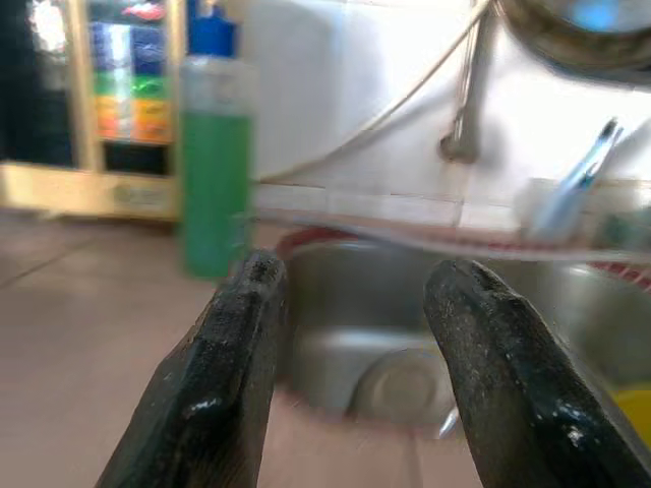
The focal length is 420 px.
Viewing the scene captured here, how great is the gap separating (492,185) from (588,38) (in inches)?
7.74

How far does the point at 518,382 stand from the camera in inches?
2.44

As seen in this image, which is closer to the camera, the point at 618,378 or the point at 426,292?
the point at 426,292

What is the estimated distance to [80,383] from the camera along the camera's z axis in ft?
0.679

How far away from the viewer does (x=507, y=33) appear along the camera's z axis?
502mm

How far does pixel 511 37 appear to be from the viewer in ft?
1.647

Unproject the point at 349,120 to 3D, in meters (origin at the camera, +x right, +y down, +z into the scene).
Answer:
(0.028, -0.159, 0.534)

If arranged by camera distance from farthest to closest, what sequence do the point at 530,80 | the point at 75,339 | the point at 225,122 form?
the point at 530,80, the point at 225,122, the point at 75,339

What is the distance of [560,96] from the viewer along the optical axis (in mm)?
529

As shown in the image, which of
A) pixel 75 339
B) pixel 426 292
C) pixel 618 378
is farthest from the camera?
pixel 618 378

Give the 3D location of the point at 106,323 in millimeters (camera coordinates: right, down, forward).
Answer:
(-142, 53, 260)

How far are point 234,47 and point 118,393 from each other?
243 mm

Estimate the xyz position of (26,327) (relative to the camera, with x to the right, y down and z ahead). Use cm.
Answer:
(-18.4, 5.3, 24.8)

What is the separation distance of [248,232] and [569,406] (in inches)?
11.72

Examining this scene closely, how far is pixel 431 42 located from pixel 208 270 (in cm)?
39.7

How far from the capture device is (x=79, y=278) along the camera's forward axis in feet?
1.035

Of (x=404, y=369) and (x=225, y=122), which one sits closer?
(x=225, y=122)

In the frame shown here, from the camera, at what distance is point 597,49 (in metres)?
0.466

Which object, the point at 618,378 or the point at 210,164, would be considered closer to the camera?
the point at 210,164

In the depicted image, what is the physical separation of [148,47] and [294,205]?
0.889 feet

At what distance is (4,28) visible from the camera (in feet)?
1.153

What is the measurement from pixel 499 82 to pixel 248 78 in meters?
0.363

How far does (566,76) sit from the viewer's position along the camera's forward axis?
51.7 centimetres
